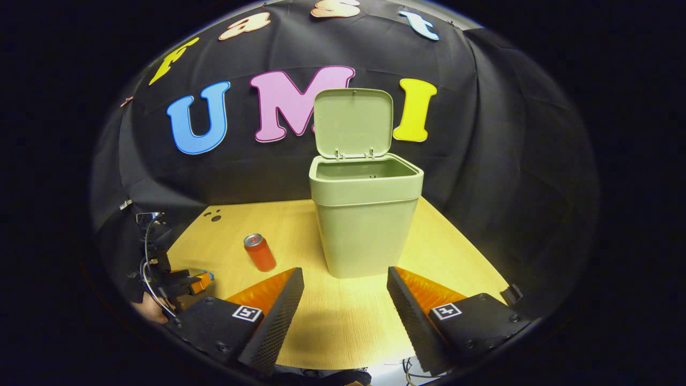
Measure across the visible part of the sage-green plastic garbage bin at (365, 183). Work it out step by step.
Real size ≈ 18.9 cm
Opposite edges: (310, 183), (422, 183)
Size in pixels = 422 - 310 = 112 px
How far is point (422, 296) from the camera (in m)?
0.09
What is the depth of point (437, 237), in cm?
51.8
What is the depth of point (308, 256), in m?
0.48
